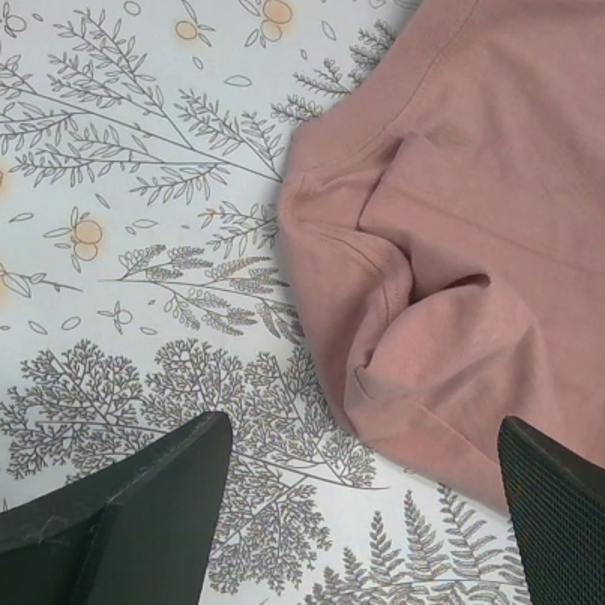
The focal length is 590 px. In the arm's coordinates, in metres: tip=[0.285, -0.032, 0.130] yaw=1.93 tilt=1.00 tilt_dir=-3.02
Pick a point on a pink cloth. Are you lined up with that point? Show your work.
Pink cloth: pixel (542, 149)
Going straight down, the gripper lands at: (273, 419)
Error right in the picture ≈ 0.136 m
Error up in the picture ≈ 0.139 m
Picture right, in the arm's axes = (cos(yaw), sin(yaw)) = (cos(1.93), sin(1.93)) = (-0.352, 0.936)
Picture up, in the arm's axes = (-sin(yaw), cos(yaw)) = (-0.936, -0.352)
Move = error right × picture right + error up × picture up = 0.136 × (-0.352, 0.936) + 0.139 × (-0.936, -0.352) = (-0.178, 0.078) m
Goal = tip + move = (0.285, -0.032) + (-0.178, 0.078) = (0.107, 0.046) m
Length of the move = √((-0.178)² + 0.078²) = 0.194 m
Lined up (within 0.02 m)? 0.194 ≥ 0.02, so no
